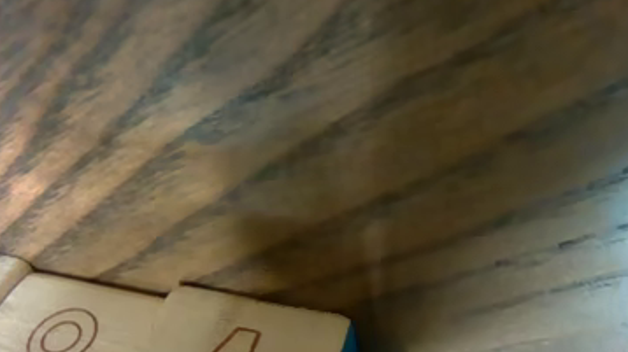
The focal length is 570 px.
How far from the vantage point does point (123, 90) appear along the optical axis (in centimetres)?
7.1

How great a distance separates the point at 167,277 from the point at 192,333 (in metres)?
0.01

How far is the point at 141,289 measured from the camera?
4.02 inches

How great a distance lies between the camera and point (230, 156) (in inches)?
2.85

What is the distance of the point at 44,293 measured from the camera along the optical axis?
0.331 ft

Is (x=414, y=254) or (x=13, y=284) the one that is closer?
(x=414, y=254)

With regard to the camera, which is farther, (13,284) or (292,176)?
(13,284)

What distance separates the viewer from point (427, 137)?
0.198ft

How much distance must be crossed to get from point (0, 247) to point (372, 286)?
0.07 m

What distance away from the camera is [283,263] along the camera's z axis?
0.08 meters

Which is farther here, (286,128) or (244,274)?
(244,274)

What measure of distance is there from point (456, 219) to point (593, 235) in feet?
0.05

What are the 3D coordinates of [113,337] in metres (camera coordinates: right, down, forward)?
(-0.032, 0.026, 0.092)

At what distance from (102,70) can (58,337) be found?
0.159 ft

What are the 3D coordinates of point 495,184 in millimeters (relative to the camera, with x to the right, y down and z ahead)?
(20, 1, 61)

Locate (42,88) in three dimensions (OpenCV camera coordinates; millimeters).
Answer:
(-33, -11, 75)

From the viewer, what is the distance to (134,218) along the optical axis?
0.09 meters

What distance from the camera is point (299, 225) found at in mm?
77

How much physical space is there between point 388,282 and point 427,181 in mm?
21

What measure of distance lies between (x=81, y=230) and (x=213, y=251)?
2.4cm

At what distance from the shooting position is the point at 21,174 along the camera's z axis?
3.52 inches
